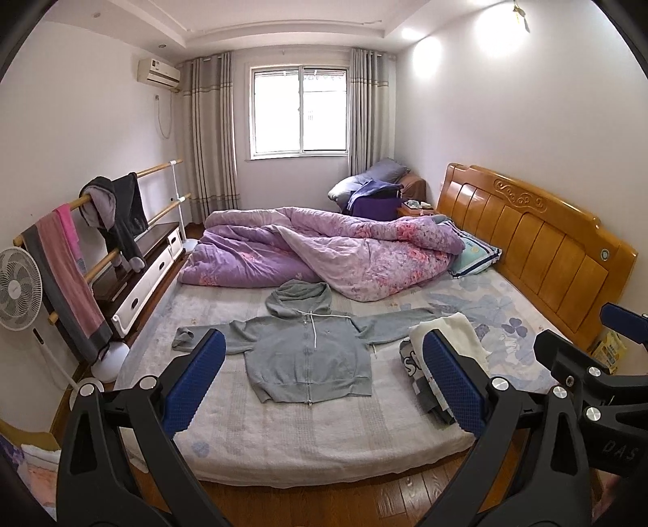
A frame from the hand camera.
### What depth would a depth sensor at the camera report for the spot at (x=249, y=328)?
3.1ft.

### Depth to the spot at (x=395, y=180), please.
8.9ft.

### Next, the distance between the spot at (x=321, y=393) and the spot at (x=173, y=258).
7.3ft.

### Camera-to-spot at (x=209, y=323) range?
3.2ft.

### The spot at (x=173, y=258) or the spot at (x=116, y=325): which one is farther away from the camera?
The spot at (x=173, y=258).

### Measure the straight-line distance from the spot at (x=116, y=325) to the spot at (x=410, y=123).
11.9ft.

### The spot at (x=321, y=393) — depth?
2.3ft.

### distance camera the spot at (x=410, y=123)
8.7ft.

